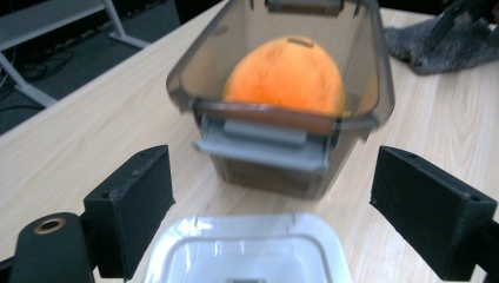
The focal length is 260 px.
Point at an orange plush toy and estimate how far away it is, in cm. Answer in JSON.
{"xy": [286, 77], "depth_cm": 22.8}
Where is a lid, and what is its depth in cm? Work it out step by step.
Position in the image: (271, 248)
Edge pixels: (154, 247), (340, 247)
Span in the image = 340 - 154 = 186 px
Physical span: about 16.4 cm
Depth = focal length * physical span / span in the image = 260 * 16.4 / 186 = 22.9 cm
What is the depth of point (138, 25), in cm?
214.9
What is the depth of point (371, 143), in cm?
30.9
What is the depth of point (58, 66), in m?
1.76
